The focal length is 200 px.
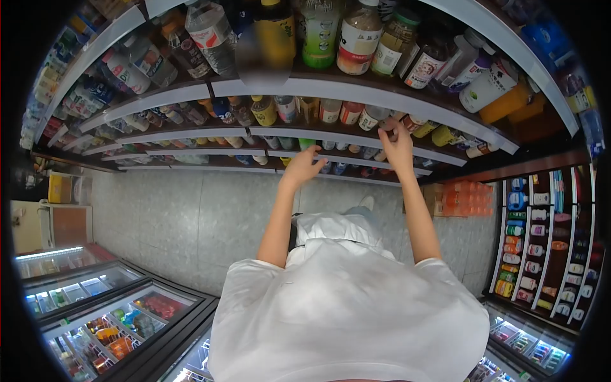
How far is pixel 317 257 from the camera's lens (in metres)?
0.291

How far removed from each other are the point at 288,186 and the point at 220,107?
0.374m

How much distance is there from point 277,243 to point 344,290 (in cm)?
21.0

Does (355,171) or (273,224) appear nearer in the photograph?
(273,224)

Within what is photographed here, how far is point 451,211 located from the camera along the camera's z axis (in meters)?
0.914

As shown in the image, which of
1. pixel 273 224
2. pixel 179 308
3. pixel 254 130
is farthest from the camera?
pixel 179 308

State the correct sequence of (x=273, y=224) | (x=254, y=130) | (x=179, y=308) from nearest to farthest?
(x=273, y=224), (x=254, y=130), (x=179, y=308)

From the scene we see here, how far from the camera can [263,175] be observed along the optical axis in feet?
4.618

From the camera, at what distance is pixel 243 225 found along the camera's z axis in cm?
141.9

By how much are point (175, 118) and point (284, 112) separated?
473mm

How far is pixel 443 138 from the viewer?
1.837ft

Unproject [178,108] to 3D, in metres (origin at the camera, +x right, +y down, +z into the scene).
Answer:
(-0.449, -0.300, 0.489)

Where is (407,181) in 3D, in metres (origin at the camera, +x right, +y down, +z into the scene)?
(0.206, -0.036, 0.390)

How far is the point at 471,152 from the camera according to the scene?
61.1 centimetres

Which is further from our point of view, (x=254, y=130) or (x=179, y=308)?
(x=179, y=308)

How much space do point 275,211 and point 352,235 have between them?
0.591ft

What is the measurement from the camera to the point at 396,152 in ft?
1.298

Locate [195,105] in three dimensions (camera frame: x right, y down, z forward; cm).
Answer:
(-38.7, -30.6, 51.0)

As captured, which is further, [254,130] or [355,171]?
[355,171]

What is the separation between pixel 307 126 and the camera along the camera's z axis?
0.636 meters

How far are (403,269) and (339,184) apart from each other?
1.183m

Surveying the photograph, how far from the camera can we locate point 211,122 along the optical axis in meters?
0.621

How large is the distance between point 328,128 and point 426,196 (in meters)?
0.778
